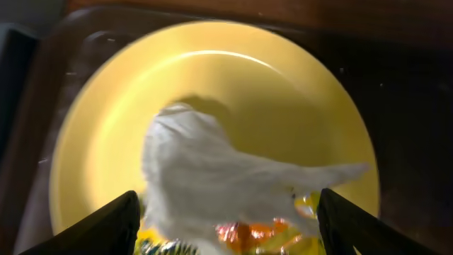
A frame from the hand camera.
Input: Is the plate near 106,127 leftward or rightward of the gripper?
Options: left | right
Output: left
Input: How far to the left or right of where the gripper is pointing is the yellow-green wrapper near 247,237? A rough figure will do.
Output: right: 12mm
Input: Tell me how much farther the gripper must advance to line up with the plate near 106,127.
Options: 42mm | 68mm
Output: 68mm
Input: What is the projected distance from the fingertips to the yellow-green wrapper near 247,237 along the approach direction? A rough figure will do.
Output: 16mm
